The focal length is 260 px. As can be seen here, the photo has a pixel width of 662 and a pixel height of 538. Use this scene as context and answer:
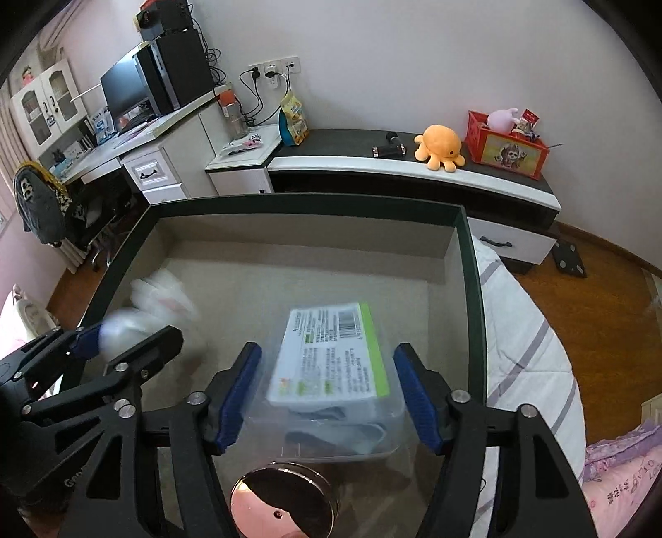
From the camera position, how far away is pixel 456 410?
0.067 metres

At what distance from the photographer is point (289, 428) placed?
8.8 cm

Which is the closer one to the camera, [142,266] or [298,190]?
[142,266]

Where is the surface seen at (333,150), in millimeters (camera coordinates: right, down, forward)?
(28, -527, 909)

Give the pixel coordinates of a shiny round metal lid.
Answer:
(284, 505)

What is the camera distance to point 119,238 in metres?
1.413

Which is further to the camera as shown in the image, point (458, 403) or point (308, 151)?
point (308, 151)

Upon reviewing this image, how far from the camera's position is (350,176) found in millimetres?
866

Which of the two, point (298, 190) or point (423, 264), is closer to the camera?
point (423, 264)

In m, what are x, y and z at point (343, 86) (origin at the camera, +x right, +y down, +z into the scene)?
(0.073, -0.845, 0.851)

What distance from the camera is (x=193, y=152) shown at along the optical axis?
2.780 ft

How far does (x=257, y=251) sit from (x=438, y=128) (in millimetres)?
840

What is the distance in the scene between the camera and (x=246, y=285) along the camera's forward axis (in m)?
0.201

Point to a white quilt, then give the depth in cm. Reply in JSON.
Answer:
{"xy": [526, 344], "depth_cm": 14.1}

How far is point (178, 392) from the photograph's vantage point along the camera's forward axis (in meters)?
0.155

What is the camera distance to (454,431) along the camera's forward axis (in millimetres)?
62

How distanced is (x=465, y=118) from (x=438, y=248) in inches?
42.14

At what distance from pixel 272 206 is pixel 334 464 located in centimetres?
18.2

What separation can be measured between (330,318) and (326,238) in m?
0.083
